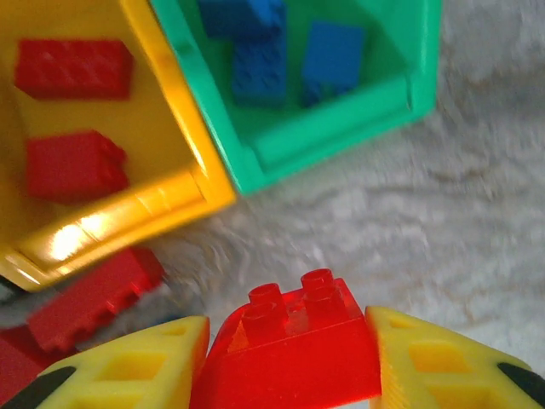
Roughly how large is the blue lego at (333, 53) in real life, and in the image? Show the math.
True span ≈ 4.1 cm
Edge pixels: (327, 95), (338, 24)
Apparent span = √((338 - 327)² + (95 - 24)²) = 72 px
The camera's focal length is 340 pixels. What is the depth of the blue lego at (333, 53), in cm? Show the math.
Distance = focal length · true span / apparent span = 340 · 4.1 / 72 = 19.4 cm
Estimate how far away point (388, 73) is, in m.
0.196
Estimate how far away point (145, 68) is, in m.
0.221
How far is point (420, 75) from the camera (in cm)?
17.1
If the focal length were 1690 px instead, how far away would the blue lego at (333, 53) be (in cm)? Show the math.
Distance = focal length · true span / apparent span = 1690 · 4.1 / 72 = 96.2 cm
